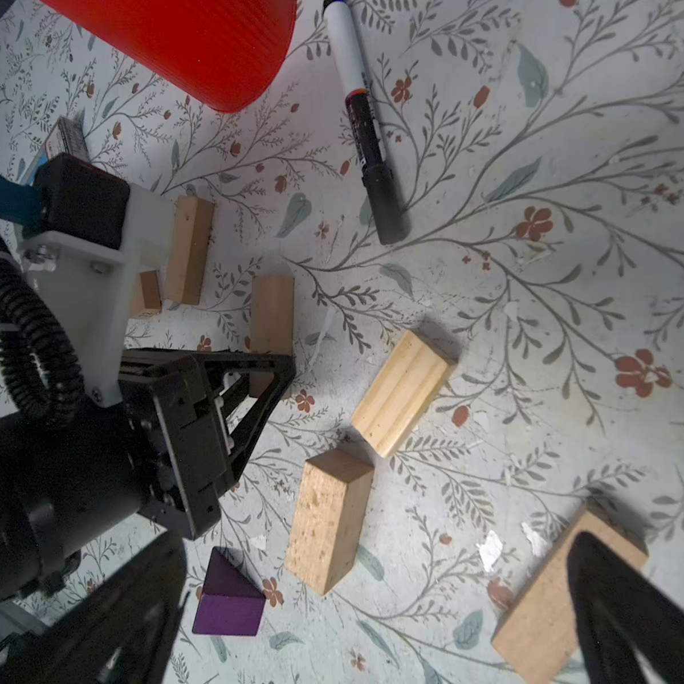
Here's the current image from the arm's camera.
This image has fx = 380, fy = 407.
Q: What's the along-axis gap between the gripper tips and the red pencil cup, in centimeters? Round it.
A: 22
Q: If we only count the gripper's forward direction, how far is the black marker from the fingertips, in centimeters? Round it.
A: 17
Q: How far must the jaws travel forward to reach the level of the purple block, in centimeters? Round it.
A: 9
